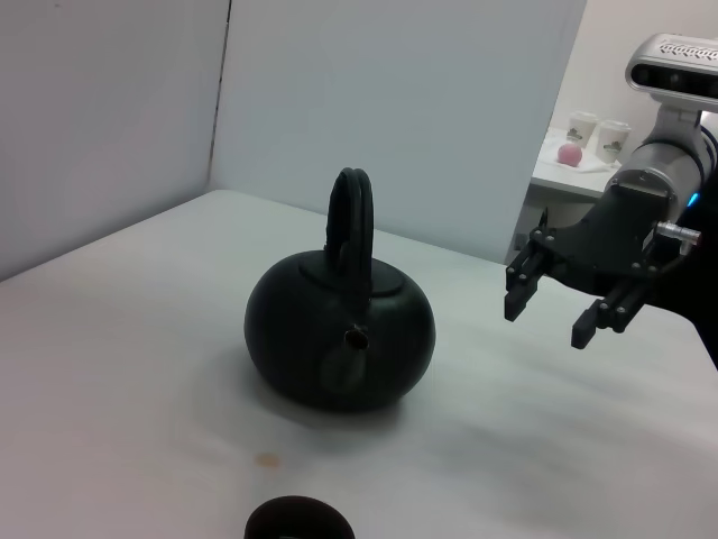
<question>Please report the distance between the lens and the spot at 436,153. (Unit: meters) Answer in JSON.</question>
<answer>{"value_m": 0.813}</answer>
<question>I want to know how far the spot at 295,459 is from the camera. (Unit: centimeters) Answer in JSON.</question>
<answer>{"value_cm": 40.2}</answer>
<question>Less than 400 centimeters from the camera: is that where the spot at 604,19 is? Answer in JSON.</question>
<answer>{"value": true}</answer>
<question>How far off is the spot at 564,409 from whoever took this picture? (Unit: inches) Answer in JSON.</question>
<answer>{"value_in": 20.7}</answer>
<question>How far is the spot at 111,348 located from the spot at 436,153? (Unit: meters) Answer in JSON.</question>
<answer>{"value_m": 0.474}</answer>
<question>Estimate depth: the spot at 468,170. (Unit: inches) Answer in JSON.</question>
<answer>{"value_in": 32.0}</answer>
